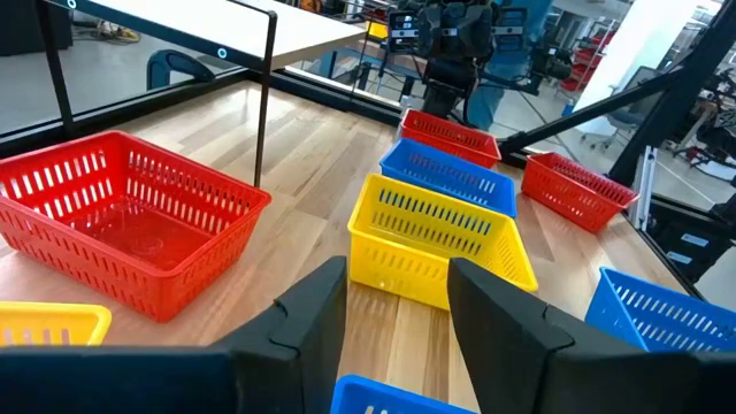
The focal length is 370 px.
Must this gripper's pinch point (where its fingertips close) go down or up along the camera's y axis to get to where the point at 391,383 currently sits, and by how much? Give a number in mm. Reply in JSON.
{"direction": "down", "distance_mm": 97}

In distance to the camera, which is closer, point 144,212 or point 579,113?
point 144,212

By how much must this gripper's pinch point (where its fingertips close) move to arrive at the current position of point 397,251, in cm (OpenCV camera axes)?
(1.0, 1.2, 17.8)

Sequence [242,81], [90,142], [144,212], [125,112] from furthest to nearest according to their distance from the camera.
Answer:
1. [242,81]
2. [125,112]
3. [144,212]
4. [90,142]

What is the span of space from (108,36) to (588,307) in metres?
4.267

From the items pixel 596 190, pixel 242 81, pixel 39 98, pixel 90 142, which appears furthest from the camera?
pixel 39 98

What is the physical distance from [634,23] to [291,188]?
3.829 m

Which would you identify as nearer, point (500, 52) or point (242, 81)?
point (500, 52)

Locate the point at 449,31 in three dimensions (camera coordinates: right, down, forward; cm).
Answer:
(10.8, -24.6, 51.0)

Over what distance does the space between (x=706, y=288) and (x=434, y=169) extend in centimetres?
65.8

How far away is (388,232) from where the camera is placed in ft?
1.301

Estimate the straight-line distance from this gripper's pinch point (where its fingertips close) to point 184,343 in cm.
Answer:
18.6

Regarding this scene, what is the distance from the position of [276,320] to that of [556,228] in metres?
0.538

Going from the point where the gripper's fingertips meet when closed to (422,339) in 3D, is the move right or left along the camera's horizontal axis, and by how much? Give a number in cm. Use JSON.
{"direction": "right", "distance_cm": 3.0}

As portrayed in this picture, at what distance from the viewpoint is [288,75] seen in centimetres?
74.5

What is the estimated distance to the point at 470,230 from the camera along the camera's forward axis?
15.17 inches

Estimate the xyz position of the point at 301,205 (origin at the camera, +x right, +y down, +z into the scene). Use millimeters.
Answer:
(-73, -6, 397)

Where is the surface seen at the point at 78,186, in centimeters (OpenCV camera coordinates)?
(-22.8, -1.8, 28.8)

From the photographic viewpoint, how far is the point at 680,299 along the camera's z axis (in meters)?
0.339

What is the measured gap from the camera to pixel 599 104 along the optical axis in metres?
0.640

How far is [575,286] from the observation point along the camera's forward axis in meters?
0.410

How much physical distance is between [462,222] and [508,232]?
46mm

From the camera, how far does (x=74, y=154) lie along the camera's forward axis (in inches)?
10.98

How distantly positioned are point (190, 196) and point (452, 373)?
248mm

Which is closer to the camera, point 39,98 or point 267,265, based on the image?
point 267,265

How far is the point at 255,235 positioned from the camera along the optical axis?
0.336m

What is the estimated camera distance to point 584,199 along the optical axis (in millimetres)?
537
